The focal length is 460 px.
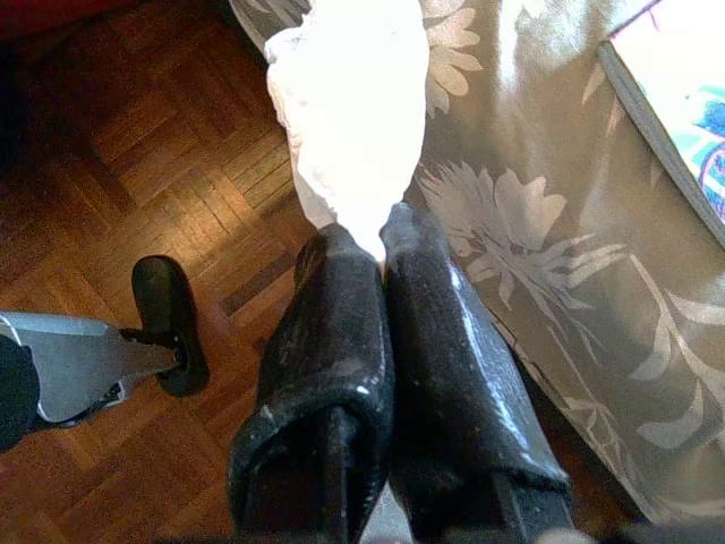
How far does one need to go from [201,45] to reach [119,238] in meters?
0.293

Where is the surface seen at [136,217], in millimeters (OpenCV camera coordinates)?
(-315, -71, 646)

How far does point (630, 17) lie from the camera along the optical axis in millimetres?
223

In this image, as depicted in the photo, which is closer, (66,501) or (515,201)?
(515,201)

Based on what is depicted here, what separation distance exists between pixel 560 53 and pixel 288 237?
0.471 m

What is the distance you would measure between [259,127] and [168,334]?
1.017 feet

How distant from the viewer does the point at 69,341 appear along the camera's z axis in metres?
0.372

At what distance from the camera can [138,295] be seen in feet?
2.039

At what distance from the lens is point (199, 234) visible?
64.8cm

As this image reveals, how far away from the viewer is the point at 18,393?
31.2 centimetres

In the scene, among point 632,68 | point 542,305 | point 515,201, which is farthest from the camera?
point 542,305

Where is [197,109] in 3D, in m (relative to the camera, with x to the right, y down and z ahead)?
(-0.228, -0.222, 0.645)

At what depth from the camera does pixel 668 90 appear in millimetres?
220

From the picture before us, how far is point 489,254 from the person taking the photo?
14.13 inches

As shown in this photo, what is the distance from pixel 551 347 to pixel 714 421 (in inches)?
5.00

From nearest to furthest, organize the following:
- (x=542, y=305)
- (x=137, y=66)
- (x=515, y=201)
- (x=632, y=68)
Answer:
(x=632, y=68) → (x=515, y=201) → (x=542, y=305) → (x=137, y=66)

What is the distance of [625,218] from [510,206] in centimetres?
6.4

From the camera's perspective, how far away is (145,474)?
64.8 cm

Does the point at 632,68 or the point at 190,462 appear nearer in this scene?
the point at 632,68

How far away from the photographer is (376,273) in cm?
6.9

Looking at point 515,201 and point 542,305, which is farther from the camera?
point 542,305

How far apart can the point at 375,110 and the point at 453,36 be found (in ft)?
0.597

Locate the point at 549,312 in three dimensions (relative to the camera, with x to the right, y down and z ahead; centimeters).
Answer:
(14.4, 3.4, 34.4)
